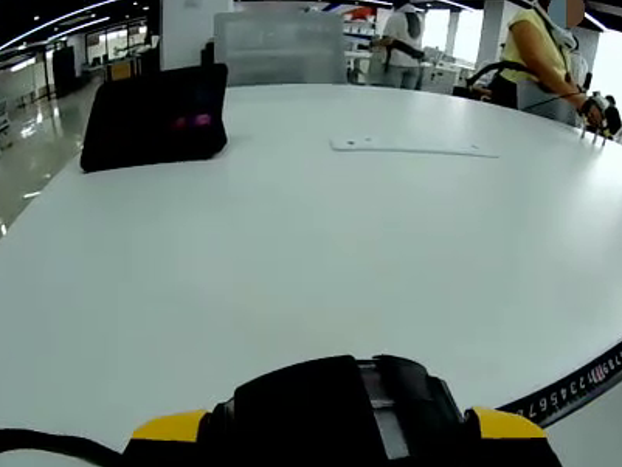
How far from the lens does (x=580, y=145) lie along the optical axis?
32.37 inches

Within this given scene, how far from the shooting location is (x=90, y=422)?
0.438 feet

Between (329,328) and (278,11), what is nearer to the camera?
(329,328)

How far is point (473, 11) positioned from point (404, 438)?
7.702m

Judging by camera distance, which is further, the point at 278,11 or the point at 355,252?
the point at 278,11

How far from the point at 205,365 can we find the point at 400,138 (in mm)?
486

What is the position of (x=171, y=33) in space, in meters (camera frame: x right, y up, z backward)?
(-2.170, 3.028, -3.949)

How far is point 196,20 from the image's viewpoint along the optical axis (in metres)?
3.953

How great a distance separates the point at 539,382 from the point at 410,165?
0.343m

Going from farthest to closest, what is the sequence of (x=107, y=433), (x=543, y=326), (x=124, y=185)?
(x=124, y=185) → (x=543, y=326) → (x=107, y=433)

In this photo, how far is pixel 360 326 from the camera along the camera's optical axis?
206 millimetres

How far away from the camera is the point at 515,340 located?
0.189 m

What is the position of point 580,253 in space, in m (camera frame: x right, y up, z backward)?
(0.305, -0.016, -0.280)

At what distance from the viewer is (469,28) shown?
17.122 ft

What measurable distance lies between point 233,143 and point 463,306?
0.411 meters

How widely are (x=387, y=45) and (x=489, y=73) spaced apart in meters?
1.246

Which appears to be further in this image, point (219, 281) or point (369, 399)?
point (219, 281)

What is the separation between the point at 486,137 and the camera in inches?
25.00

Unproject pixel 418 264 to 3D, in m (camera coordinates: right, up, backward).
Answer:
(0.088, -0.025, -0.259)

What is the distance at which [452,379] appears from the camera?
0.170 metres

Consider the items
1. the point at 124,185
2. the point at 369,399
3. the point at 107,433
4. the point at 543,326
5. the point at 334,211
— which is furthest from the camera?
the point at 124,185

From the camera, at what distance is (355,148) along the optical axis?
48.3 cm
